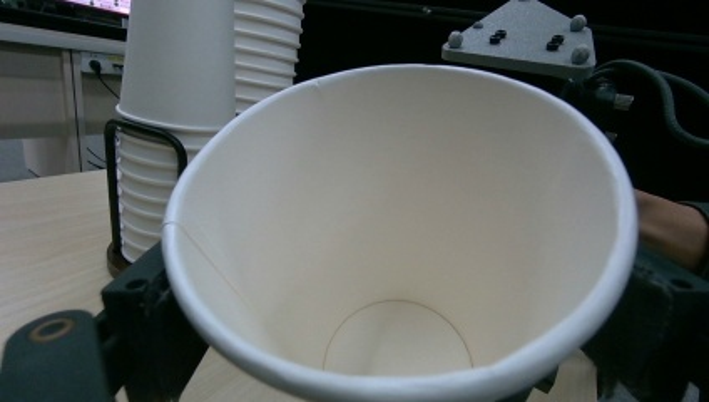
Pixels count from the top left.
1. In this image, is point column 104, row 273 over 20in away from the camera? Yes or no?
No.
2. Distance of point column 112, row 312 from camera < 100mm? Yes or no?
Yes.
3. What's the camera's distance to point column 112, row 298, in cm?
6.4cm.
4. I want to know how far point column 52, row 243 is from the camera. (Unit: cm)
31.6cm.
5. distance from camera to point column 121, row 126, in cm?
25.1cm.
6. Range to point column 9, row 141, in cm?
146.8cm.
